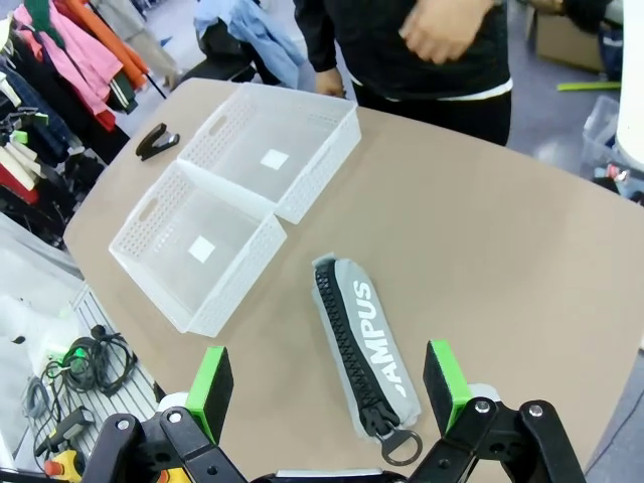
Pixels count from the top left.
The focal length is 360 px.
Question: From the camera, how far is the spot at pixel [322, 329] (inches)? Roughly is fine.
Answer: 19

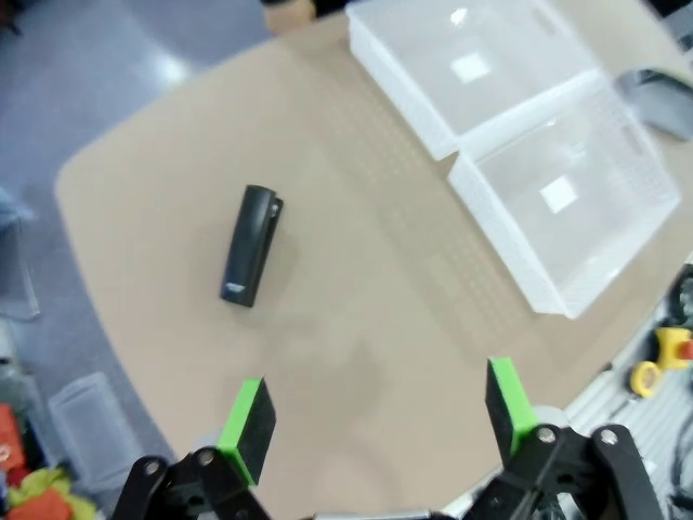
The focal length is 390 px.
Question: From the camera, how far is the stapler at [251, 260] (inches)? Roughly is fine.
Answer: 14

